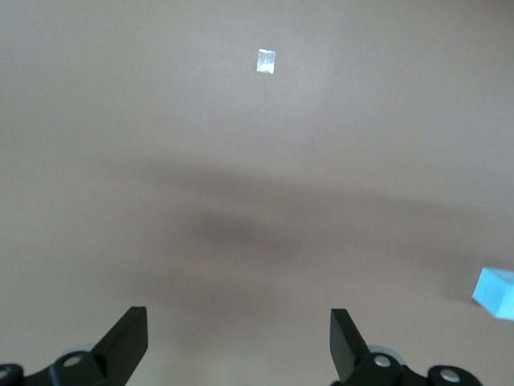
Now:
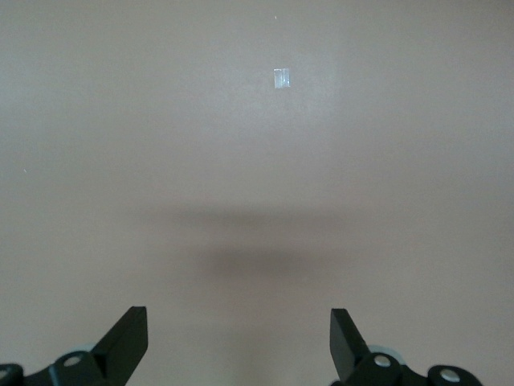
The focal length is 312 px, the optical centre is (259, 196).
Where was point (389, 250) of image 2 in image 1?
[345, 263]
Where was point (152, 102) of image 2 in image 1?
[116, 59]
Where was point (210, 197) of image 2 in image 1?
[168, 177]
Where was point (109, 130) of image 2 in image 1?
[61, 82]
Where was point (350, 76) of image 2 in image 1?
[341, 74]
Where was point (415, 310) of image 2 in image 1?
hidden
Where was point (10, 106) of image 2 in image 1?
out of view
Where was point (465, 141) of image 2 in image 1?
[444, 166]
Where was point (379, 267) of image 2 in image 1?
[332, 278]
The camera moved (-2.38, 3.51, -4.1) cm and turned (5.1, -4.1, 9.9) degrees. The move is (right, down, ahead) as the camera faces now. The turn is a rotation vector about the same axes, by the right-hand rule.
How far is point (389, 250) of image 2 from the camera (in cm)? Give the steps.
In image 1: (345, 263)
Lens distortion: small
With the camera's turn undone = (345, 263) rotated by (-5.1, 4.1, -9.9) degrees = (385, 276)
Parallax in y = 276 - 250 = 26 px
Pixels from centre = 276 - 196 = 80 px
Depth = (focal length · move down - pixels from centre · move ahead) / parallax = (312 · 3.51 - 80 · (-4.1)) / 26 = (1095.12 - (-328)) / 26 = 1423.12 / 26 = 54.7 cm
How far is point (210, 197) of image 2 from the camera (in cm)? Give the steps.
In image 1: (168, 177)
Lens distortion: small
With the camera's turn undone = (168, 177) rotated by (-5.1, 4.1, -9.9) degrees = (192, 219)
Parallax in y = 219 - 197 = 22 px
Pixels from centre = 219 - 196 = 23 px
Depth = (focal length · move down - pixels from centre · move ahead) / parallax = (312 · 3.51 - 23 · (-4.1)) / 22 = (1095.12 - (-94.3)) / 22 = 1189.42 / 22 = 54.1 cm
